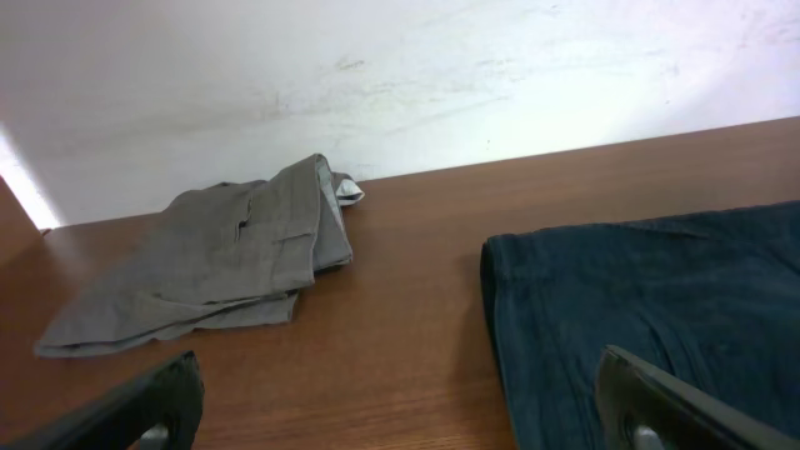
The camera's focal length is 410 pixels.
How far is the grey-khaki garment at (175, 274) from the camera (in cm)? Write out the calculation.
Actual span: about 28.9 cm
Opposite edges: (65, 306), (342, 226)
Span in the image = sqrt((342 - 65)^2 + (306 - 226)^2) = 288 px
Depth = focal length * actual span / span in the image = 410 * 28.9 / 288 = 41.1 cm
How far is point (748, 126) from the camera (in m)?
0.60
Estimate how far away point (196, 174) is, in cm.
61.6
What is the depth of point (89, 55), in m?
0.53
